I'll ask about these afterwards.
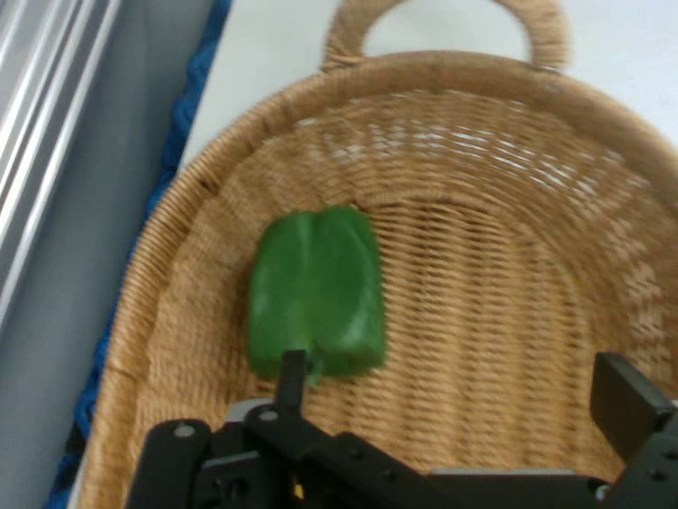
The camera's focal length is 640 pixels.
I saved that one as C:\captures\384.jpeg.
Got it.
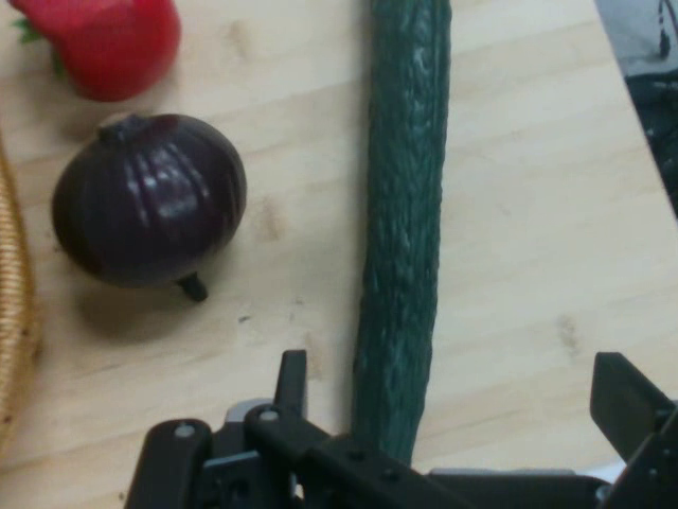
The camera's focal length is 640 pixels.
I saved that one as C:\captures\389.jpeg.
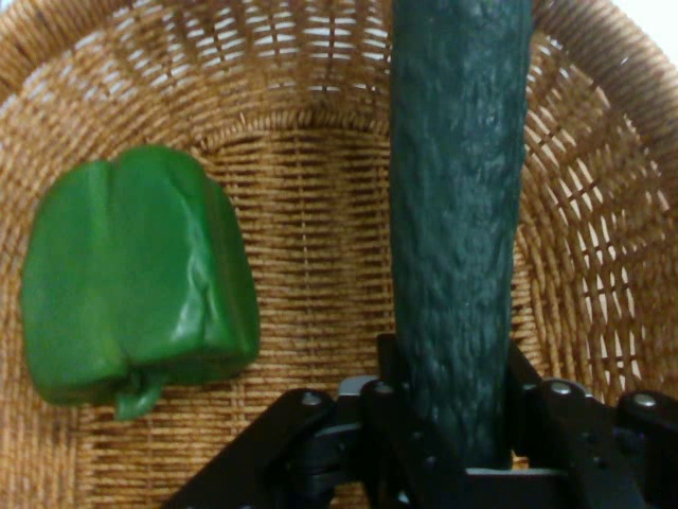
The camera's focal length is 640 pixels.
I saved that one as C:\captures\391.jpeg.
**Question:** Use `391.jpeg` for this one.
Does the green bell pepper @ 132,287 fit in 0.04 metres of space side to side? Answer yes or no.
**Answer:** No

